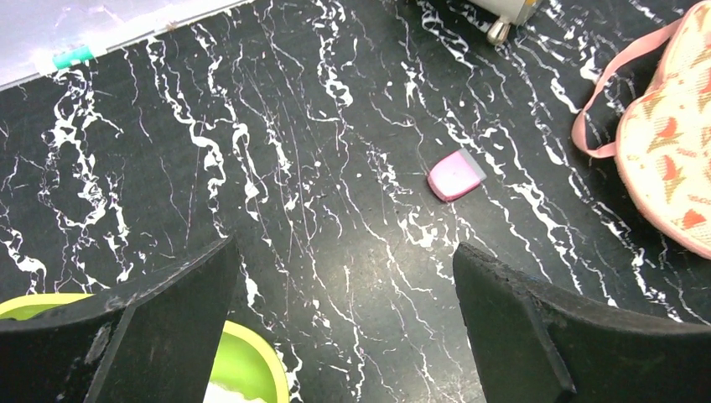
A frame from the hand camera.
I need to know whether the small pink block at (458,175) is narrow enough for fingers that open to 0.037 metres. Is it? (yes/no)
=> no
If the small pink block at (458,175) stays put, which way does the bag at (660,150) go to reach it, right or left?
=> left
